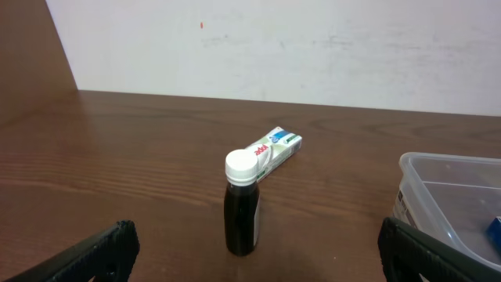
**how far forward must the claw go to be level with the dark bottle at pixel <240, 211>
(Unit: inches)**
4.6in in the pointing direction.

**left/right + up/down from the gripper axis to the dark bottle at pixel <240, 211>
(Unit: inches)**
Shift 0.4in left and 3.7in down.

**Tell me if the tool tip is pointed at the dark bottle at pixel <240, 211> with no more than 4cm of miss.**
No.

